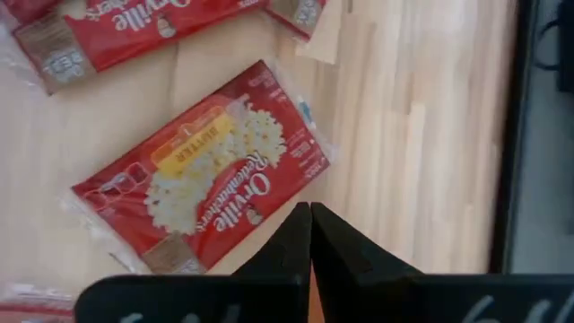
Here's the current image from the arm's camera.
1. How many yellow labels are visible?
One
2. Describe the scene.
Red Orville Redenbacher's popcorn packets in clear wrapping lie on a light wooden surface, with one near the middle and others cut off by the left and top edges. Black gripper parts are at the bottom, and a grey area with a black edge runs along the right side.
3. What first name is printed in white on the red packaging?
Orville
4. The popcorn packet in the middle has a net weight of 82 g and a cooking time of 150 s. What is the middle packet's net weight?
82 g
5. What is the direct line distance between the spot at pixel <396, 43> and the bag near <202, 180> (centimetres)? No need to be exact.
approximately 23cm
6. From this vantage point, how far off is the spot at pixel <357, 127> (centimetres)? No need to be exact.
approximately 28cm
